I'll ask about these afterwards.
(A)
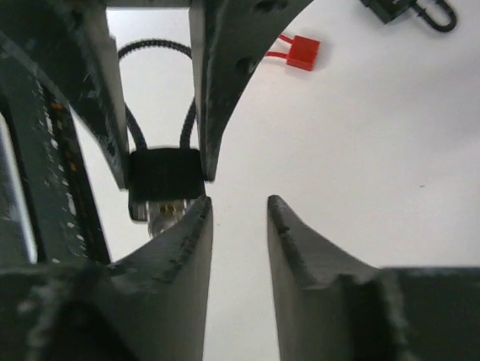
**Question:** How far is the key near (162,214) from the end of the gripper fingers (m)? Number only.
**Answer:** 0.033

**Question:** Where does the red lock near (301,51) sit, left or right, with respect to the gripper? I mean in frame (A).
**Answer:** right

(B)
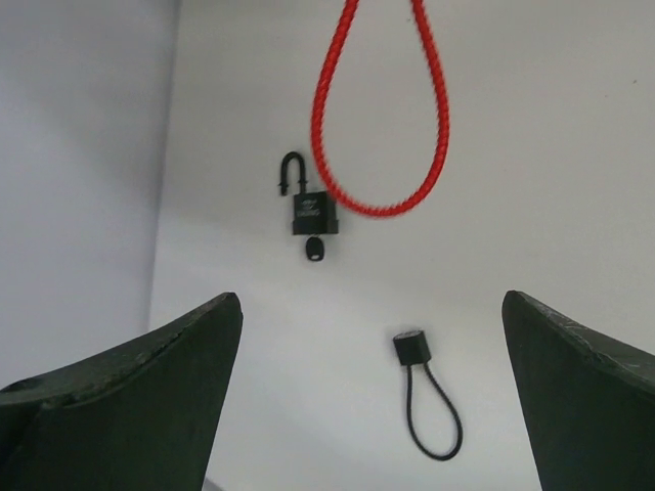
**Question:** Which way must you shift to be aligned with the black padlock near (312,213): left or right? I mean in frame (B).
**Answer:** left

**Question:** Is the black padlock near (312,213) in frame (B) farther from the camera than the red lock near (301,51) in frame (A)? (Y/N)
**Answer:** Y.

